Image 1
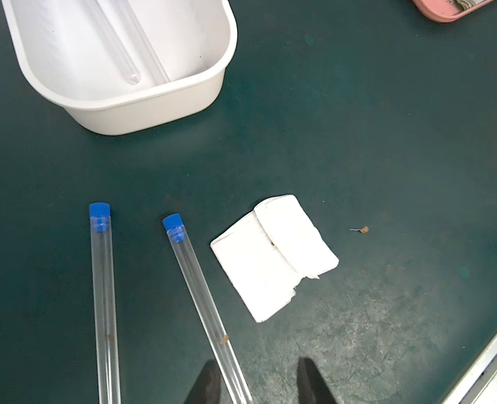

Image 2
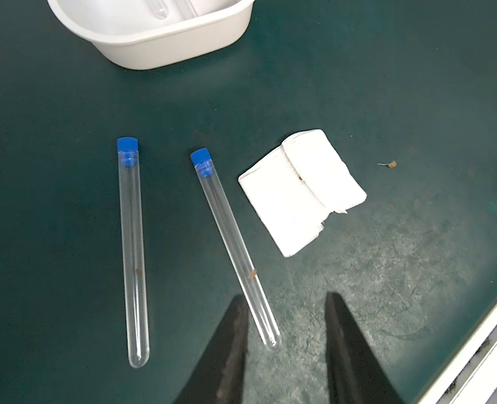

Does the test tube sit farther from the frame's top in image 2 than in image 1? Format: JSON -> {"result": "no"}
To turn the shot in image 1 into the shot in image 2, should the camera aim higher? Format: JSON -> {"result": "no"}
